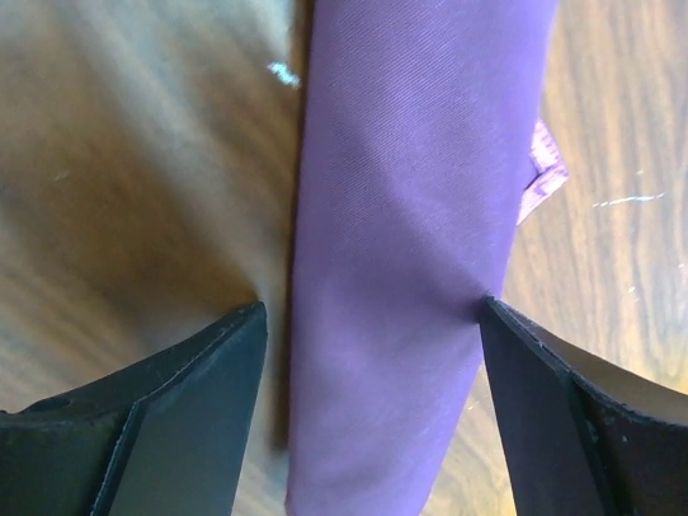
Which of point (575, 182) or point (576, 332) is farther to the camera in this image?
point (576, 332)

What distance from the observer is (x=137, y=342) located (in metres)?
0.143

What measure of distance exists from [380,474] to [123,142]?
0.451 feet

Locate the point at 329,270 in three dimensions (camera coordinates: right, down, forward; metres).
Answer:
(-0.004, 0.003, 0.141)

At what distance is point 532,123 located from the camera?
138 millimetres

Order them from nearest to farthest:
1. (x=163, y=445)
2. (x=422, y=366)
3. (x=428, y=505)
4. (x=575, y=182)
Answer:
(x=163, y=445) < (x=422, y=366) < (x=575, y=182) < (x=428, y=505)

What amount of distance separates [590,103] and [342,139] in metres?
0.102

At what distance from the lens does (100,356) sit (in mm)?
140

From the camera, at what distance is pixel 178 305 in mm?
142

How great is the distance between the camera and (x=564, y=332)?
234 millimetres

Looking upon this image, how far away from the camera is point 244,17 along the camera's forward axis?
113 millimetres

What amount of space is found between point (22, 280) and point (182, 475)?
6.6 centimetres

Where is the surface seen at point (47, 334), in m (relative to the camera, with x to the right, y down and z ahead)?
(-0.075, 0.019, 0.131)

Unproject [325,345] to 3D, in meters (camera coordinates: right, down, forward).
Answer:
(-0.005, 0.026, 0.151)

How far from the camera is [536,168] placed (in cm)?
17.3

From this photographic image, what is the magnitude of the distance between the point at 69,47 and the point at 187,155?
3.2 centimetres

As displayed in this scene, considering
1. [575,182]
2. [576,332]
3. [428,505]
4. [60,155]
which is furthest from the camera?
[428,505]

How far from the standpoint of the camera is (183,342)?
0.362 feet

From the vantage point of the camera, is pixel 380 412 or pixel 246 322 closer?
pixel 246 322

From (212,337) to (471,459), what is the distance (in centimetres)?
19.1

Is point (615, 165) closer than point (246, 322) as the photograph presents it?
No

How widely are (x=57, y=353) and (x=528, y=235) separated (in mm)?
160

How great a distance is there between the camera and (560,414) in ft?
0.276
